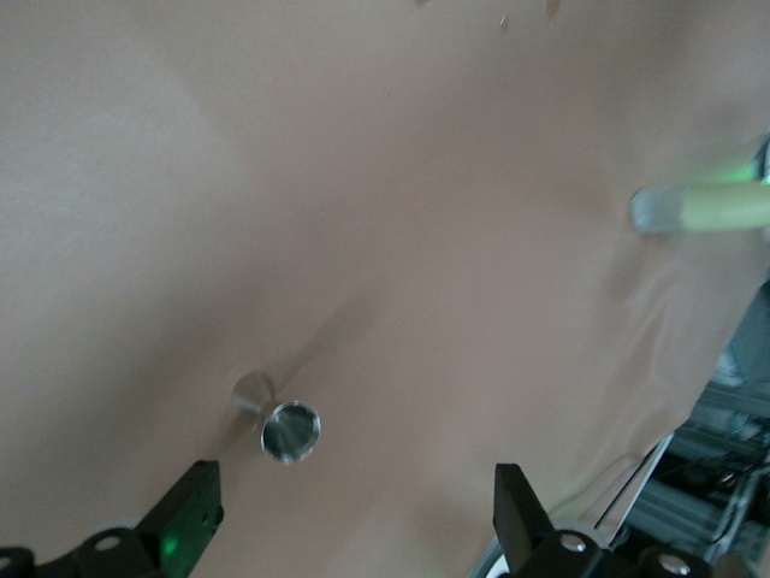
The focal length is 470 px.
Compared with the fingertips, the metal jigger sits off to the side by 0.069 meters to the left.
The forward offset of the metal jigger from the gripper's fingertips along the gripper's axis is 0.205 meters.
